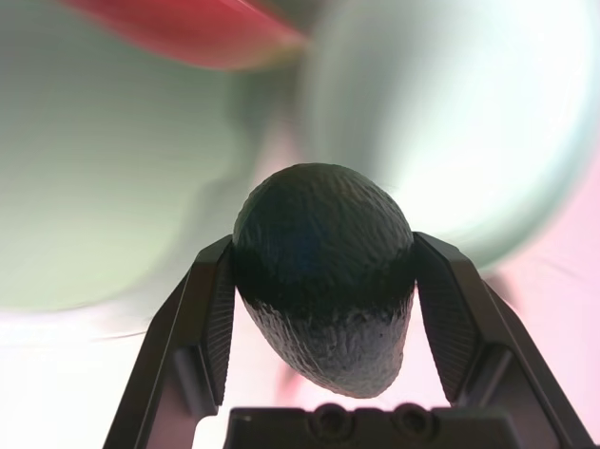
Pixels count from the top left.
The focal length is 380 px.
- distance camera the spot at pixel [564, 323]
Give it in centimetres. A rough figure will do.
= 29
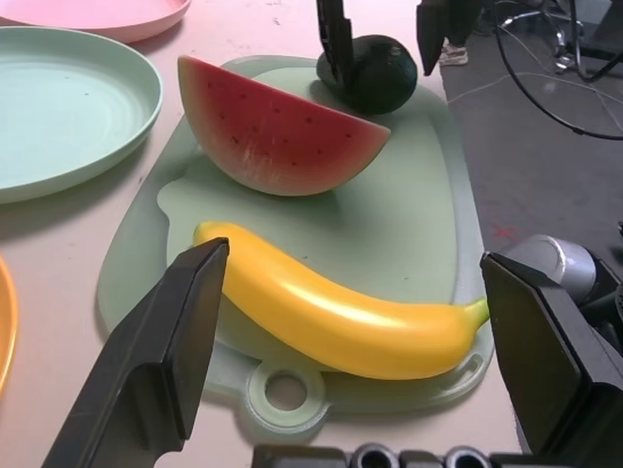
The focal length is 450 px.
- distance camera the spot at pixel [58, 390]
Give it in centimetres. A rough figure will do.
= 20
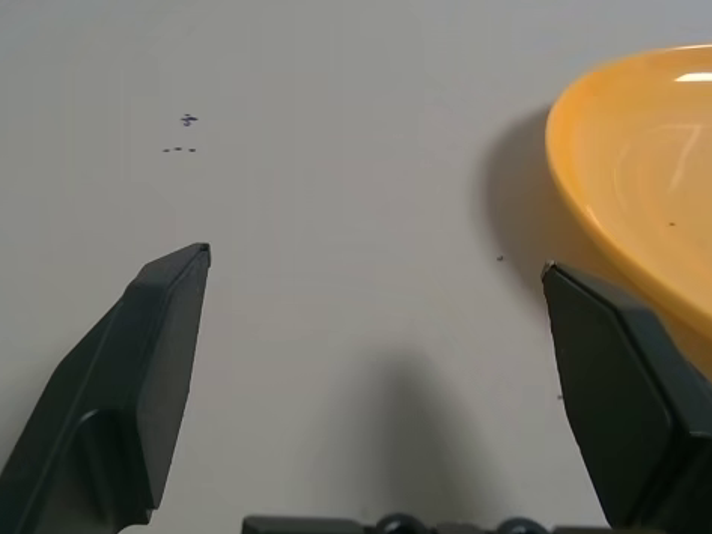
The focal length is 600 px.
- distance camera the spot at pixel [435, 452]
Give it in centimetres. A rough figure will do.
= 16
